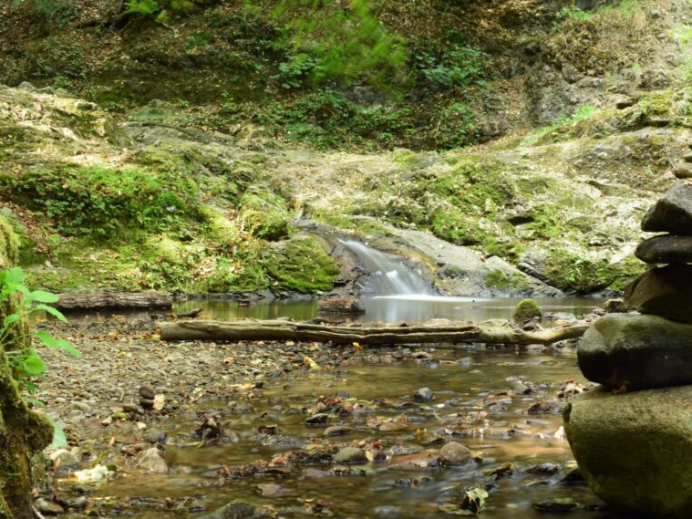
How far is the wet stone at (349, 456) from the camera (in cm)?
498.8
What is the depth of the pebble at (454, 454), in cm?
498.4
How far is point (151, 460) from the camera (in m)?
4.738
